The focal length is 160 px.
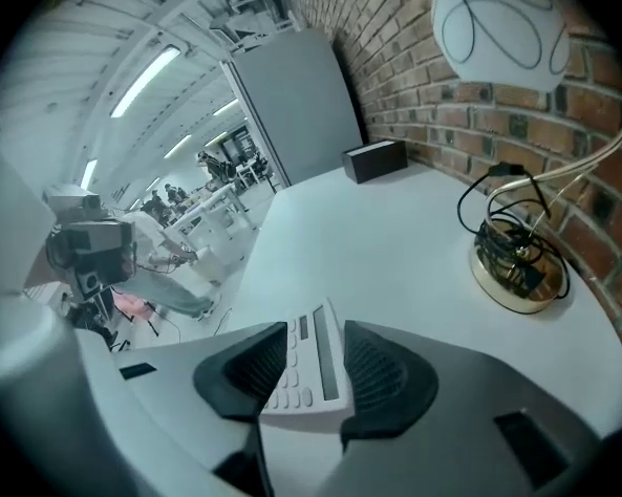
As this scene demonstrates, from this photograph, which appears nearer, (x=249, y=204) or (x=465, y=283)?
(x=465, y=283)

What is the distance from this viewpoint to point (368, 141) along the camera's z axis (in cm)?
82.5

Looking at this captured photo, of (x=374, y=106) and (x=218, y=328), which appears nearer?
(x=374, y=106)

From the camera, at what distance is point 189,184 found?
3.871 metres

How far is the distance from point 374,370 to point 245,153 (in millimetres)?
5381

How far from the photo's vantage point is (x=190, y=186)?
390.6cm

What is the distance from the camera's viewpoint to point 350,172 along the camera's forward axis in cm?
51.0

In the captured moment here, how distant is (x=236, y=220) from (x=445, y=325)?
138.09 inches

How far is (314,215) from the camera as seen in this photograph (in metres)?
0.452

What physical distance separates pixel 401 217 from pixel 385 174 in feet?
0.835

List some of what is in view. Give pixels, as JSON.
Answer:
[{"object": "calculator", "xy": [312, 375]}]

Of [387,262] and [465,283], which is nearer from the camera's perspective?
[465,283]

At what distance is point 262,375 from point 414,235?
0.300 m

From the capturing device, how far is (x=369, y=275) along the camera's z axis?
0.243 m

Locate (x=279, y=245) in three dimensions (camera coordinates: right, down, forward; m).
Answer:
(-0.081, -0.007, 0.406)

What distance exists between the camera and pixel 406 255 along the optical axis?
0.781 feet

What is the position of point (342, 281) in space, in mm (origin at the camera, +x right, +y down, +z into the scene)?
(51, 55, 256)

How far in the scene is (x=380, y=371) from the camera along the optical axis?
67 mm
